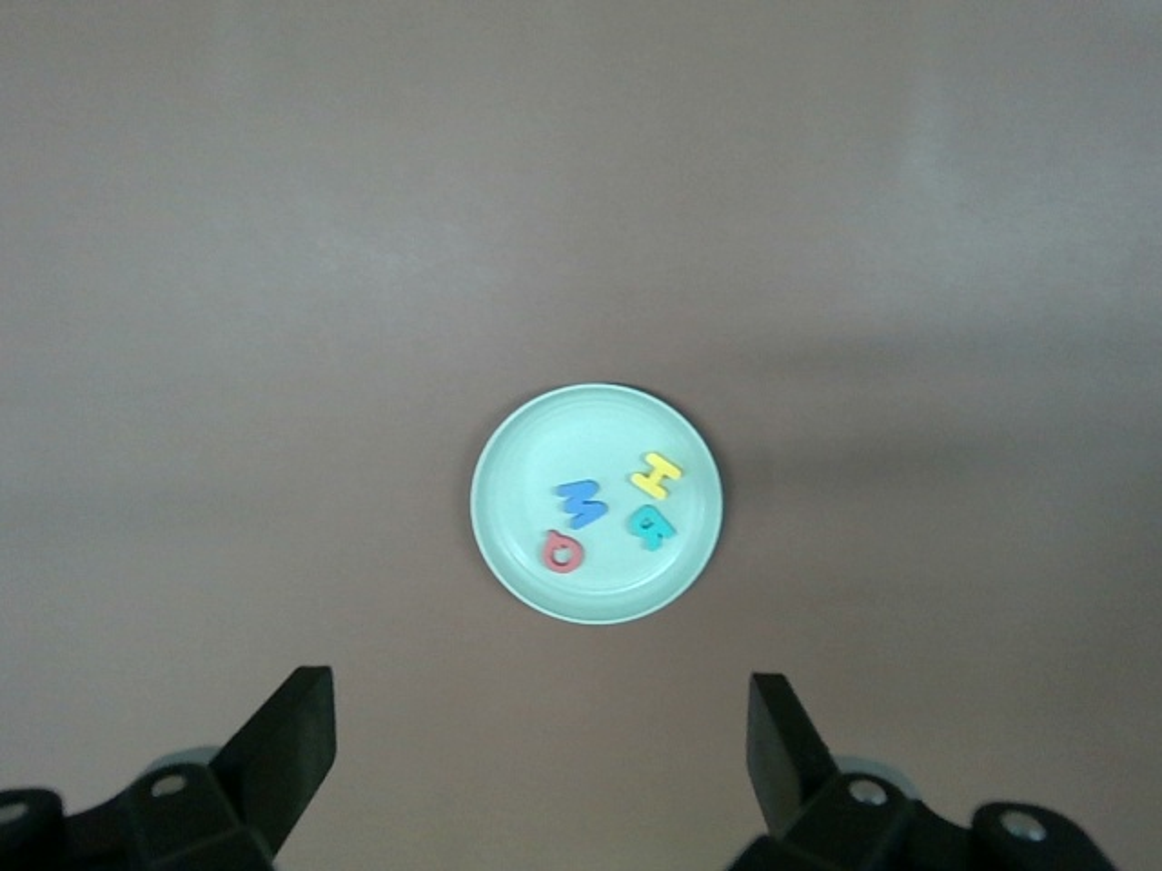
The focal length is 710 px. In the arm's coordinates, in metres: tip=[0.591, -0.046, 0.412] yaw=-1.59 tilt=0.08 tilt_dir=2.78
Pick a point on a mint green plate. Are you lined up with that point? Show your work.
Mint green plate: at (590, 434)
Spot straight below the gripper: (587, 438)
Gap right in the picture ~ 0.003 m
Gap up in the picture ~ 0.003 m
Picture right, in the arm's axes = (cos(yaw), sin(yaw)) = (cos(-1.59), sin(-1.59)) = (-0.019, -1.000)
Picture up, in the arm's axes = (-sin(yaw), cos(yaw)) = (1.000, -0.019)
Move = gap right * picture right + gap up * picture up = 0.003 * (-0.019, -1.000) + 0.003 * (1.000, -0.019) = (0.003, -0.003) m
Goal = tip + move = (0.591, -0.046) + (0.003, -0.003) = (0.594, -0.049) m
Distance to move = sqrt(0.003**2 + (-0.003)**2) = 0.004 m
Lined up (within 0.02 m)? 0.004 < 0.02, so yes
